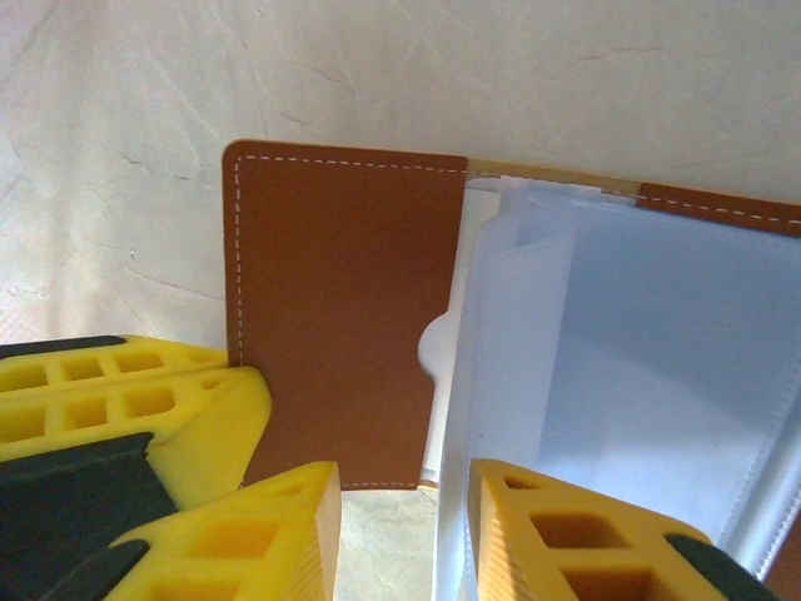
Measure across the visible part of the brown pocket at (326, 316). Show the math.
Physical size ≈ 5.3 cm
Endpoints: (227, 309), (428, 325)
Size in the image = √((428 − 227)² + (325 − 309)²) = 202 px
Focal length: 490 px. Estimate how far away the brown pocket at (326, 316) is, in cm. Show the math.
Distance = focal length × physical size ÷ size in the image = 490 × 5.3 ÷ 202 = 12.9 cm
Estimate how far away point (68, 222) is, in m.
0.27
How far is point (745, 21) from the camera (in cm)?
9.6
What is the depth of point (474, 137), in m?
0.13
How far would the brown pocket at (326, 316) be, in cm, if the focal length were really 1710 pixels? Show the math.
Distance = focal length × physical size ÷ size in the image = 1710 × 5.3 ÷ 202 = 44.9 cm
